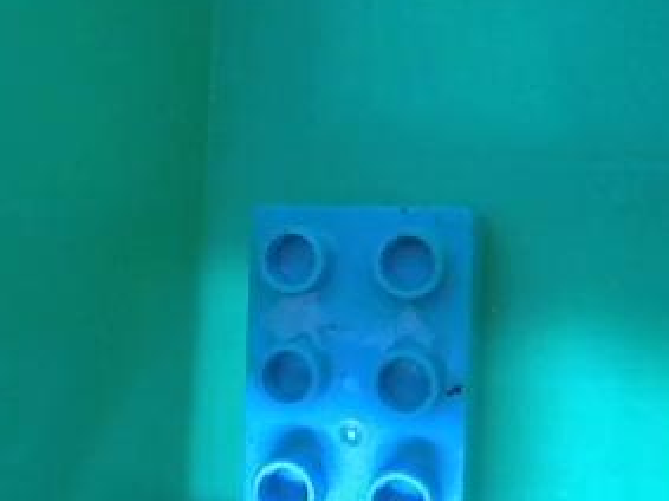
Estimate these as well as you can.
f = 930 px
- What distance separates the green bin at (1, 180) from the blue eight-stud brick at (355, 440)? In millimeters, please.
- 60 mm.
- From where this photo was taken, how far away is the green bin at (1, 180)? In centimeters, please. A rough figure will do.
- 10 cm.
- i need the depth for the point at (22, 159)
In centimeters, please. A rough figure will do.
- 11 cm.
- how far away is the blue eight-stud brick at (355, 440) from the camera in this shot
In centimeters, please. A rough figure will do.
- 13 cm.
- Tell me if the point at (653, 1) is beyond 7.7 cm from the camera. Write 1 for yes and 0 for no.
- 1
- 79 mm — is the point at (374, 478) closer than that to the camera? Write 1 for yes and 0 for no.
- 0
